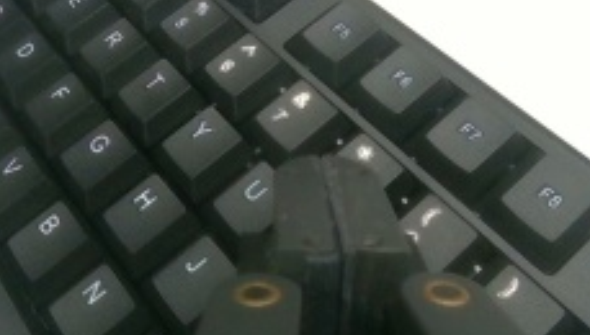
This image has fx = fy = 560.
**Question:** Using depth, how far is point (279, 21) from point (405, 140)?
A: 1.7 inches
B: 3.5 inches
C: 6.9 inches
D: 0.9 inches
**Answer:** A

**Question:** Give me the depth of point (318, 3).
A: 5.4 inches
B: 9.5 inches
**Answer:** A

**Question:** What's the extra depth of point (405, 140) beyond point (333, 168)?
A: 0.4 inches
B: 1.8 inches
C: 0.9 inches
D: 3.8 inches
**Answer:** C

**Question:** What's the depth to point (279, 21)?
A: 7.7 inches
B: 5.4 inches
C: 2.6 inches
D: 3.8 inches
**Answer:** B

